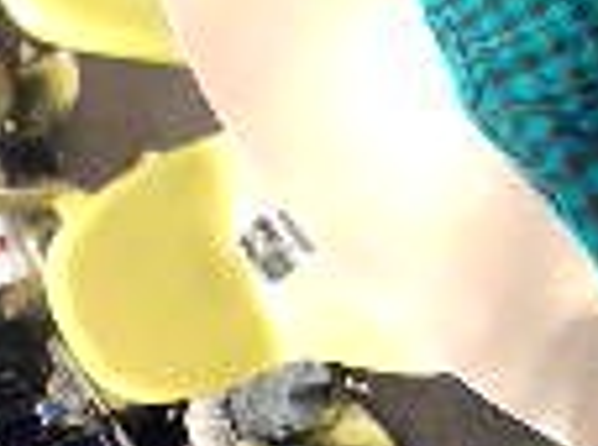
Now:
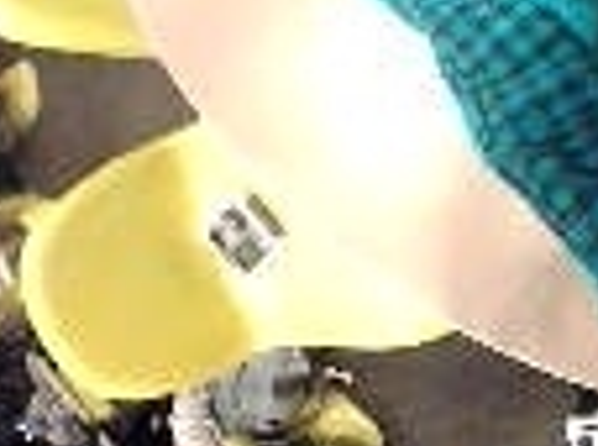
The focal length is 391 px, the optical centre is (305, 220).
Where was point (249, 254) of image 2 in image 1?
[277, 266]
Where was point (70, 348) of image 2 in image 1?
[91, 347]
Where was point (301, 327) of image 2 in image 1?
[323, 343]
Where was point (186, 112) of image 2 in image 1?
[224, 111]
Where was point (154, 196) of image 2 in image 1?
[187, 199]
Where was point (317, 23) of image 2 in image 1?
[366, 58]
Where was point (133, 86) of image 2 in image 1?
[169, 90]
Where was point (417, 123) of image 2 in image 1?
[470, 183]
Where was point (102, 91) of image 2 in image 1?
[142, 84]
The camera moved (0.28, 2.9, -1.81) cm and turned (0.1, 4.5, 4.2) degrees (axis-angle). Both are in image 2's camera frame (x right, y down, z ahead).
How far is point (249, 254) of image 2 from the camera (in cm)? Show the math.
Same point in image 1: (277, 266)
Lens distortion: small
Without the rotation = (277, 266) rotated by (-0.1, -4.5, -4.2) degrees = (249, 270)
Parallax in y = 270 - 254 = 16 px
Pixels from centre = 270 - 220 = 50 px
Depth = (focal length * move down - pixels from centre * move ahead) / parallax = (391 * 2.9 - 50 * (-1.81)) / 16 = (1133.9 - (-90.5)) / 16 = 1224.4 / 16 = 76.5 cm
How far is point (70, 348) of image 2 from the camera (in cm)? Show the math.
Same point in image 1: (91, 347)
Lens distortion: too large to triangulate
Estimated depth ≈ 62.0 cm
